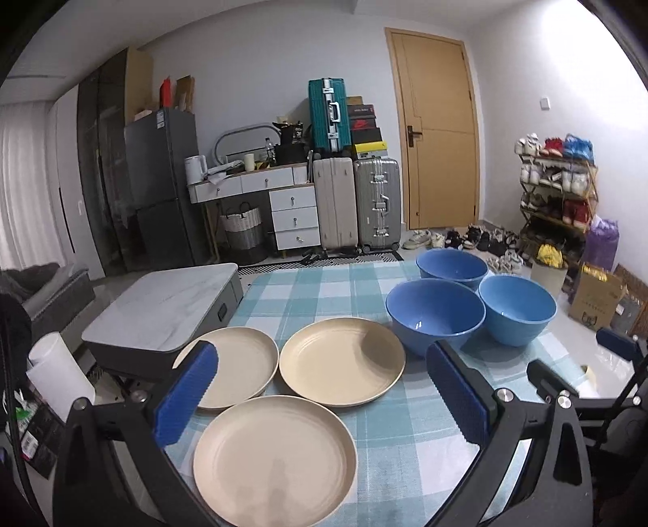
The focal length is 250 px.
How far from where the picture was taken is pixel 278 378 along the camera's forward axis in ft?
1.066

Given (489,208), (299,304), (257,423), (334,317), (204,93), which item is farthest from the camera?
(489,208)

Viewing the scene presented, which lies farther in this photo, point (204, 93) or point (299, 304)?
point (204, 93)

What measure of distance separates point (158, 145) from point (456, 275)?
6.579 ft

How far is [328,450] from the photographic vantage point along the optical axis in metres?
0.233

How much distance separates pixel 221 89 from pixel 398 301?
7.464 feet

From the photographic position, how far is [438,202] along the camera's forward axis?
224.9 cm

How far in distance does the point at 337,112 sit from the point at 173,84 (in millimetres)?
1500

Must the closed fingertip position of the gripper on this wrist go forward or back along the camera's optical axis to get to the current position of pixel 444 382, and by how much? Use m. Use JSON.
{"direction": "back", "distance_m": 0.045}

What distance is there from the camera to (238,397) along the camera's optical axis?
0.294 meters

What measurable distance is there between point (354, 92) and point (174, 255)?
202.3cm

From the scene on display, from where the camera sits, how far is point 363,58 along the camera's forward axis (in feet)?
4.990

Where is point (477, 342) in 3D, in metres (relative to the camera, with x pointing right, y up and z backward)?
(0.258, -0.122, -0.343)

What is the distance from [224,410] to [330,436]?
0.137 m

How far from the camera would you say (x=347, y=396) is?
0.292 metres

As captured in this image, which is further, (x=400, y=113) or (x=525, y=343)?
(x=400, y=113)

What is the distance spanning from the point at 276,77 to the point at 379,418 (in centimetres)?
228.3

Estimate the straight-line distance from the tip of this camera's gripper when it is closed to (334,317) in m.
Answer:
0.274

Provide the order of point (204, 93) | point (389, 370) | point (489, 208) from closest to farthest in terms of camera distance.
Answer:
point (389, 370) < point (204, 93) < point (489, 208)

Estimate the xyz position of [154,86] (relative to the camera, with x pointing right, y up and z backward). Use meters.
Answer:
(-1.432, 1.560, -1.314)

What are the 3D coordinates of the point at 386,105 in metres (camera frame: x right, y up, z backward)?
(0.550, 1.400, -1.754)

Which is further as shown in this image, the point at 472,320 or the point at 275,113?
the point at 275,113

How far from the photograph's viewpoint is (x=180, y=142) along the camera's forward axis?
1.502 meters

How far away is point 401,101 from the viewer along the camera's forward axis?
174.4cm

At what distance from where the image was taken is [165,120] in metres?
1.307

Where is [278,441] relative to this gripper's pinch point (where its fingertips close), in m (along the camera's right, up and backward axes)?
(-0.053, -0.172, -0.114)

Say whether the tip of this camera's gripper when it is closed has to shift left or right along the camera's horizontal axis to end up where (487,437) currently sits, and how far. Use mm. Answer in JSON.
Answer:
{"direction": "right", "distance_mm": 49}
